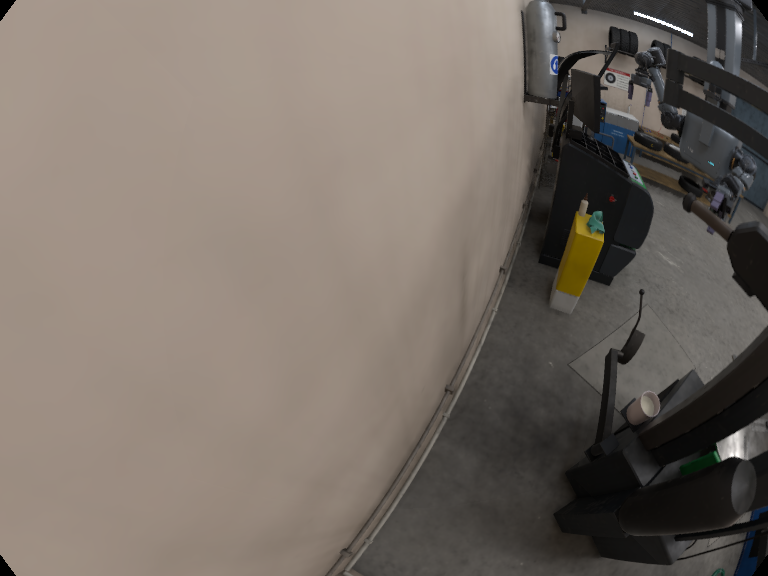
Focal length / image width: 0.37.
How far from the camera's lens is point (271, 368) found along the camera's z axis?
0.753ft

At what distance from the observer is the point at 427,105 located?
319mm

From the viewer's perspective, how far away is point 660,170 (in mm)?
3373

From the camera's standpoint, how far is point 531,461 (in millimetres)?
1231

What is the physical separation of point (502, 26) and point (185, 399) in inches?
41.00

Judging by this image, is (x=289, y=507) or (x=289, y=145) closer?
(x=289, y=145)

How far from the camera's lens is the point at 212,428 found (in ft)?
0.596

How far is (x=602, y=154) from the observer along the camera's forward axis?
1.406 metres

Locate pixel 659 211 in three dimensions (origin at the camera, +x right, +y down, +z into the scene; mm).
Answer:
(3901, -1083, 2514)

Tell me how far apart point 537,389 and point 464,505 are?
2.750ft

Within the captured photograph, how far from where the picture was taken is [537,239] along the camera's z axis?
2.460m

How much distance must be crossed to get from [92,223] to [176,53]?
0.326 ft

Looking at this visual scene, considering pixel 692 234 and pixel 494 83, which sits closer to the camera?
pixel 494 83

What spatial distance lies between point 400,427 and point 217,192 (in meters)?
0.705

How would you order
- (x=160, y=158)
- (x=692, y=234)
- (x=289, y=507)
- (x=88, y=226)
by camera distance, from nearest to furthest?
(x=88, y=226) < (x=160, y=158) < (x=289, y=507) < (x=692, y=234)

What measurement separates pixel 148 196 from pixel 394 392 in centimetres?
52.6

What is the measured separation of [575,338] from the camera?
169.2cm

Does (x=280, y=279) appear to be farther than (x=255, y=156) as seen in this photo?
Yes

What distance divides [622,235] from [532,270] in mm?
856

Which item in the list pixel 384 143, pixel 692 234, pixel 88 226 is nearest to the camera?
pixel 88 226

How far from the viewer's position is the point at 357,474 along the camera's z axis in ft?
1.711

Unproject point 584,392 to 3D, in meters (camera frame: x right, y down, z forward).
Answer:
(1.301, 0.678, 1.417)

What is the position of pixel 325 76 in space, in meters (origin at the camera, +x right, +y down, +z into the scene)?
(-0.046, -0.167, 0.176)
